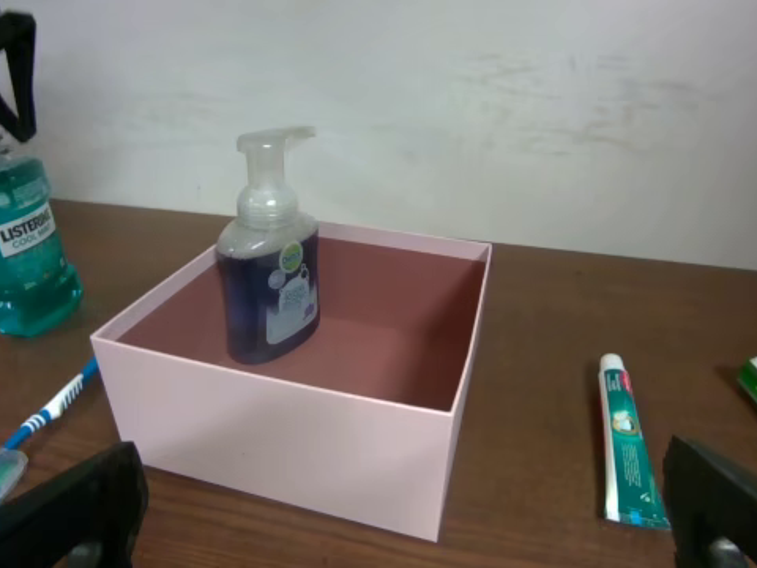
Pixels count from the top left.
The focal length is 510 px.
Q: Hey, could you tell me where the toothpaste tube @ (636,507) sits relative to the gripper camera? Give me x, y, z in millimeters, with the axes defined as x right, y down, z forward.
A: (137, 126, 284)
